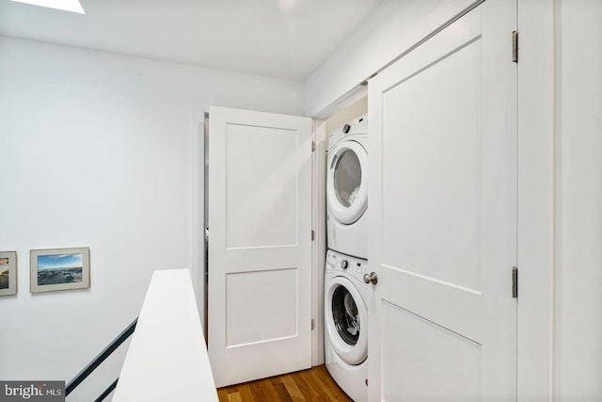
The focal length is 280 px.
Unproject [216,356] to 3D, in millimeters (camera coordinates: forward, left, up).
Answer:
(2057, 608, -1121)

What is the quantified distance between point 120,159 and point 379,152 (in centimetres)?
180

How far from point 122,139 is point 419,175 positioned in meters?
2.01

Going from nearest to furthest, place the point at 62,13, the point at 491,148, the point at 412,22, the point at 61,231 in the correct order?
the point at 491,148
the point at 412,22
the point at 62,13
the point at 61,231

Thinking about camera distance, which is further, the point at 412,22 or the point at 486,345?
the point at 412,22

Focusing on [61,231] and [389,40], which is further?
[61,231]

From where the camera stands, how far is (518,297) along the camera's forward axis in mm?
857

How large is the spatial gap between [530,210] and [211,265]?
1.85 meters

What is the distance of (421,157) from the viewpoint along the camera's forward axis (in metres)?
1.25

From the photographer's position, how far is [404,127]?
134 cm

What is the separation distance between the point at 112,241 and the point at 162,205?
0.41 meters

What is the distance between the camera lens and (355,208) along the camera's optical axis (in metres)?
1.86

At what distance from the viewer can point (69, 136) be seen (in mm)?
1939

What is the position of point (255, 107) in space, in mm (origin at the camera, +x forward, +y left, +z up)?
(2391, 383, 782)

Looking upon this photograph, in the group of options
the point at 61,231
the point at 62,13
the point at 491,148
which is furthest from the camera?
the point at 61,231

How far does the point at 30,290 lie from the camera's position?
1868 millimetres

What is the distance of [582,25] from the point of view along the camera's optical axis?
2.36 ft

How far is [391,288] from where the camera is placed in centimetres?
142

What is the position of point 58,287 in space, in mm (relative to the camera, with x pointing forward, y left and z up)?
(1919, 1633, -583)

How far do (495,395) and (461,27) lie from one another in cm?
128

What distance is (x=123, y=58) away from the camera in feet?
6.73

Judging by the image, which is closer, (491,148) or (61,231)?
(491,148)

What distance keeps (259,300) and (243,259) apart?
0.35 meters
